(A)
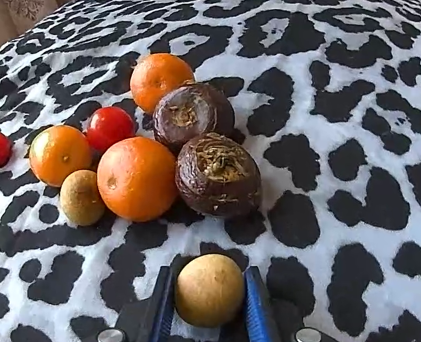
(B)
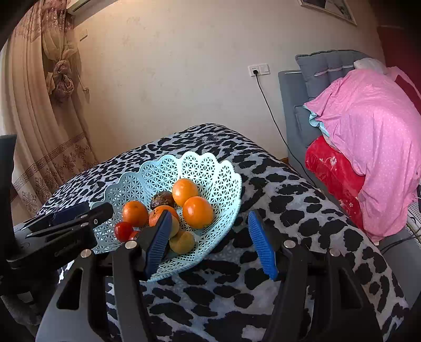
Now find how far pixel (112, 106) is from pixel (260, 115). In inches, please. 47.8in
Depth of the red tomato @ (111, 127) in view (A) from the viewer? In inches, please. 6.9in
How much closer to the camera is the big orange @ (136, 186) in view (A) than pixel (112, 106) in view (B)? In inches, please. 36.1in
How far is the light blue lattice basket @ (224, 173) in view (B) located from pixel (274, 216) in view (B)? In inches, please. 3.4in
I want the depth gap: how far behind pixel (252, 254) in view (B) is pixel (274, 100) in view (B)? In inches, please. 40.4in
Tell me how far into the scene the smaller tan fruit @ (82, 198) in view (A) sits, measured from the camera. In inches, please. 5.8in
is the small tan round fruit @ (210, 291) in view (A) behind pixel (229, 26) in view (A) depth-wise no
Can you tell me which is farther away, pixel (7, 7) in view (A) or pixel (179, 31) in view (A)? pixel (7, 7) in view (A)
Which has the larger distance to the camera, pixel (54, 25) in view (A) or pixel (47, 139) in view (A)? pixel (54, 25) in view (A)
